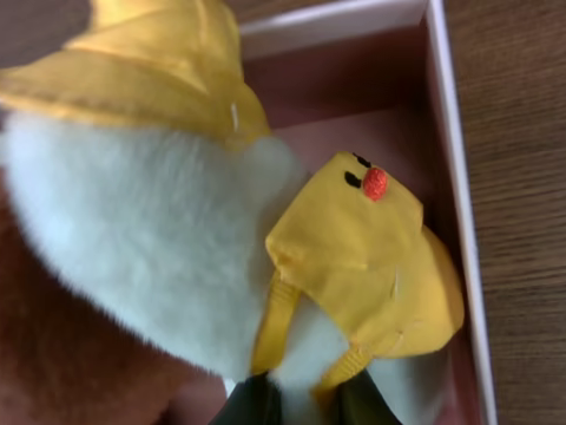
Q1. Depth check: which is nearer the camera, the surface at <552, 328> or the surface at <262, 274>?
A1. surface at <262, 274>

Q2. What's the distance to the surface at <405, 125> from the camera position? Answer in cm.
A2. 15

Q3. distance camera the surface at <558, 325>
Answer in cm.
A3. 14

